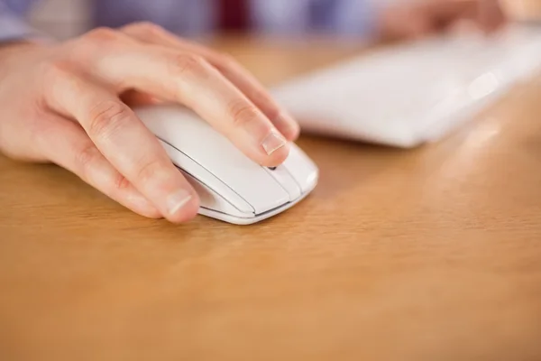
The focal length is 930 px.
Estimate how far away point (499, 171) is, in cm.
43.1
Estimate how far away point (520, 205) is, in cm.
38.8
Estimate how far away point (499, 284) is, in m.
0.33
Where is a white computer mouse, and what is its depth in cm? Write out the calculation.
Position in the image: (228, 168)
Opposite edges: (134, 110), (297, 202)
Apparent size = √((297 - 134)² + (202 - 110)²) = 187 px
Real size ≈ 7.6 cm
Distance from the camera = focal length × real size / apparent size = 930 × 7.6 / 187 = 37.8 cm
